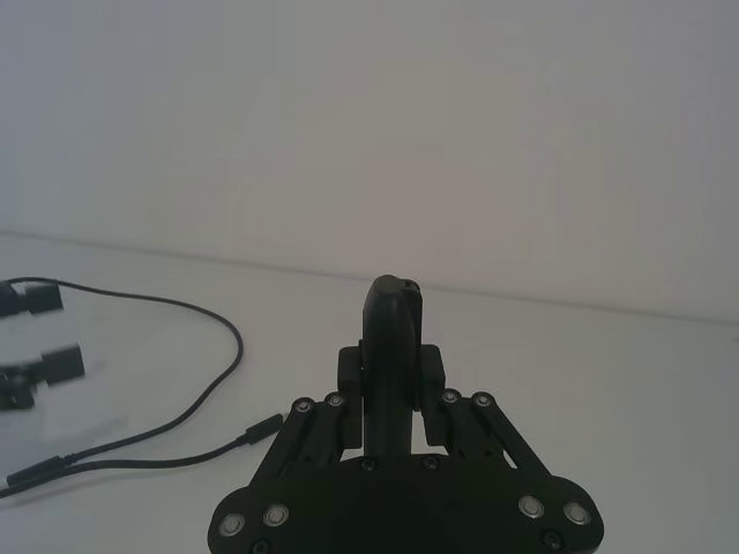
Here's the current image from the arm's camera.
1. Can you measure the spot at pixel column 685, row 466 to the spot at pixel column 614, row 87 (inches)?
Approximately 12.9 inches.
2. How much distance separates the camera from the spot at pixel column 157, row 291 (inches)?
Approximately 18.6 inches.
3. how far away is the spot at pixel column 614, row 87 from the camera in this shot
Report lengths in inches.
Approximately 16.5 inches.
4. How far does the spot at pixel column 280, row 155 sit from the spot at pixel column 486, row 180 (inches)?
Approximately 9.4 inches.
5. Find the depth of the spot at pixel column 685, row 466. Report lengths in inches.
Approximately 11.9 inches.
